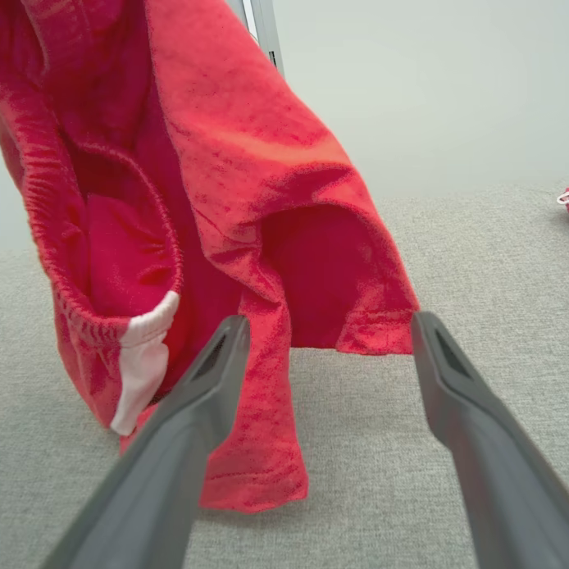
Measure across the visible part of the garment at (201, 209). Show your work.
True size ≈ 11.4 cm
Edge pixels: (46, 275), (344, 149)
Apparent size = √((344 - 46)² + (275 - 149)²) = 324 px
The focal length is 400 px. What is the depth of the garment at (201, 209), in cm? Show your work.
Depth = focal length × true size / apparent size = 400 × 11.4 / 324 = 14.1 cm
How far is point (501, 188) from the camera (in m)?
0.404
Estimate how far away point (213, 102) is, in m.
0.131
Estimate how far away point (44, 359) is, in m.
0.276
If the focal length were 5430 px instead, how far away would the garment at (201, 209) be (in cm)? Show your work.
Depth = focal length × true size / apparent size = 5430 × 11.4 / 324 = 191.1 cm
